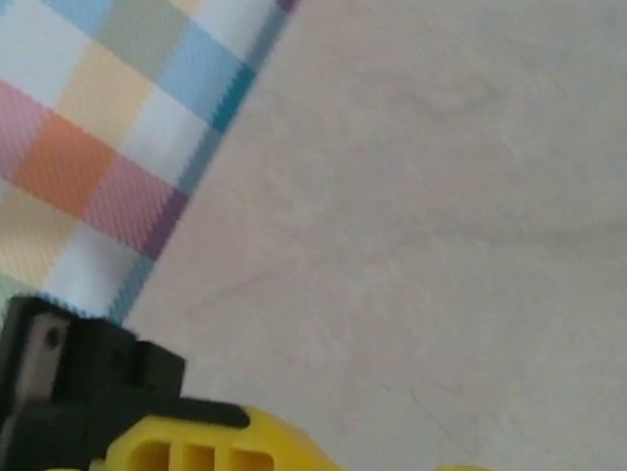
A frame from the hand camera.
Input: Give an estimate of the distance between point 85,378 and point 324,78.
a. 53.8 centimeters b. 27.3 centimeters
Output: a
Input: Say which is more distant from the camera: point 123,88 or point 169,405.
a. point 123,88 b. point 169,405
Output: a
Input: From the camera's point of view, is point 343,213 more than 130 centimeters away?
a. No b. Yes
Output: a
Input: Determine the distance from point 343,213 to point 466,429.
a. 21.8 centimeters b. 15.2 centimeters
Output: a
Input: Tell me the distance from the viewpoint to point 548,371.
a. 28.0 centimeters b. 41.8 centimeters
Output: b
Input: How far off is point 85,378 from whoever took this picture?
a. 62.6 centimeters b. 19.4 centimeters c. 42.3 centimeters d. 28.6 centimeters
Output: b
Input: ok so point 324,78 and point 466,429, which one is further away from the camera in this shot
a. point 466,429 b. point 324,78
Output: b
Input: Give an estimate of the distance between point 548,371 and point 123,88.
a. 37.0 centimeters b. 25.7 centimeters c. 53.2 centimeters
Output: c
